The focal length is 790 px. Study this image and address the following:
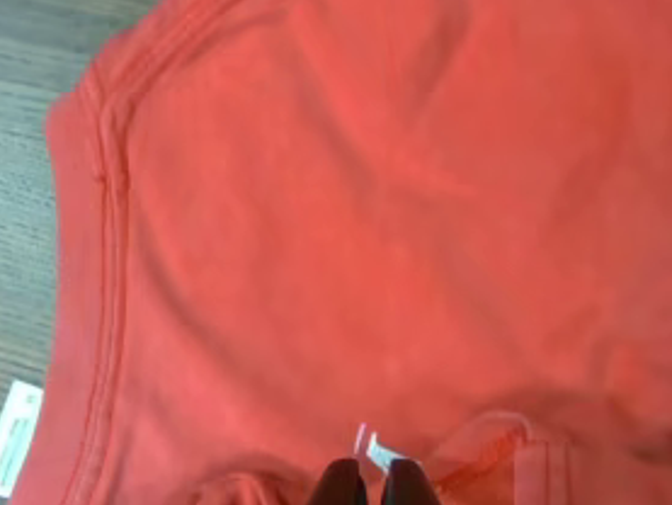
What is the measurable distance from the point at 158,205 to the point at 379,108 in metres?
0.08

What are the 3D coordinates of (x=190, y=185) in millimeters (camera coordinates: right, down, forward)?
(-46, -22, 256)

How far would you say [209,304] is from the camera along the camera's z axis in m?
0.25

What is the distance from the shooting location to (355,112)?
25.8cm

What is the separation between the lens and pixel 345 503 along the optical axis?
0.268ft

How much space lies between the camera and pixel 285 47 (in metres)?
0.26

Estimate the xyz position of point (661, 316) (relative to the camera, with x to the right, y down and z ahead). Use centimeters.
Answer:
(10.5, 2.1, 24.9)

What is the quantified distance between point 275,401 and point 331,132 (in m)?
0.09

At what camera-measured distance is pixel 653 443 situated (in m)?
0.24

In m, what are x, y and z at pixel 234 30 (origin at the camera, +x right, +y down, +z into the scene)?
(-0.033, -0.074, 0.261)

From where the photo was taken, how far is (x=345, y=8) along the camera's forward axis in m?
0.26

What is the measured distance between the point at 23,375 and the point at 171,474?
55 mm

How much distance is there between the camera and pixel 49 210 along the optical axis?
256 millimetres

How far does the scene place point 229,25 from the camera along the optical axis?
0.26 meters

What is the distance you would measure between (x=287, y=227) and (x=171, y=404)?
66mm

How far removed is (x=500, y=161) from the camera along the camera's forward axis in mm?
256

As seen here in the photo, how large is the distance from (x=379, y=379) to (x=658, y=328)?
91 mm

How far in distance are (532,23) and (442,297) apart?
0.10 metres
